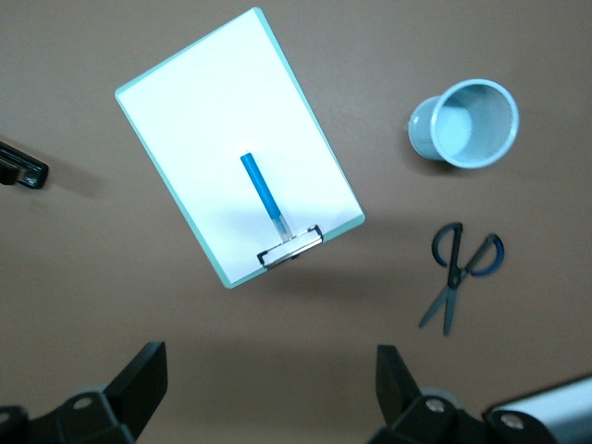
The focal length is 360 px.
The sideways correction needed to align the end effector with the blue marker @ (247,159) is 0.05 metres to the left.
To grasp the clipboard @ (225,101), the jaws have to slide left.
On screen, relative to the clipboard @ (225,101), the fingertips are lower.
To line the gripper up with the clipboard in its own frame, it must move 0.18 metres up.
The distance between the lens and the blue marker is 0.47 metres.
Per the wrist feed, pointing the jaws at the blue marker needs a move up.
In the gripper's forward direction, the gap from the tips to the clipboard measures 0.33 metres.
